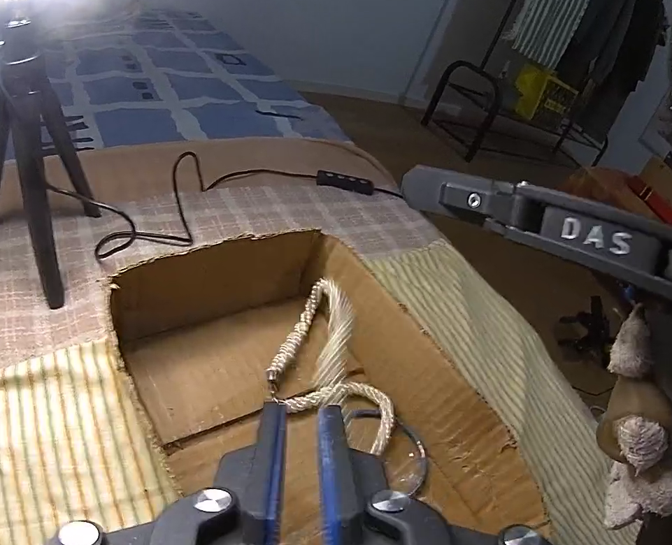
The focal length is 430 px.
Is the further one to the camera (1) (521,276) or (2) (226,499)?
(1) (521,276)

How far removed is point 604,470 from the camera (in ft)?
1.051

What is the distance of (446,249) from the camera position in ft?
1.531

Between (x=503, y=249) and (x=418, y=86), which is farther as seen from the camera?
(x=418, y=86)

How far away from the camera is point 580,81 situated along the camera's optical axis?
188.4cm

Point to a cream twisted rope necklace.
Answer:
[300,325]

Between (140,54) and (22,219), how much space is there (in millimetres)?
600

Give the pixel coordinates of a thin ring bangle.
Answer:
(410,461)

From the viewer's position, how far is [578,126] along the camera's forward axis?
7.104 ft

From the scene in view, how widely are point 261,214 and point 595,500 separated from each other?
1.371 ft

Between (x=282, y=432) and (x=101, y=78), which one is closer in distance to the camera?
(x=282, y=432)

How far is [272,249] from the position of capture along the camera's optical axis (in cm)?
29.6

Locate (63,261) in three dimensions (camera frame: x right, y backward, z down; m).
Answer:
(-0.217, -0.297, -0.013)

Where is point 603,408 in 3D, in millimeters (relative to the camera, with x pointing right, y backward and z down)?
(684, -898, 323)

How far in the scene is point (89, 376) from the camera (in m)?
0.231

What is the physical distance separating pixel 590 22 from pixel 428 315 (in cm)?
215.8

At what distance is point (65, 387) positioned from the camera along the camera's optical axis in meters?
0.219

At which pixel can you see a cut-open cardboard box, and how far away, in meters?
(226, 286), 0.288 meters

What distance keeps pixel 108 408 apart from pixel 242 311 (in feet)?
0.399

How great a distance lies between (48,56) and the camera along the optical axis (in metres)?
0.638
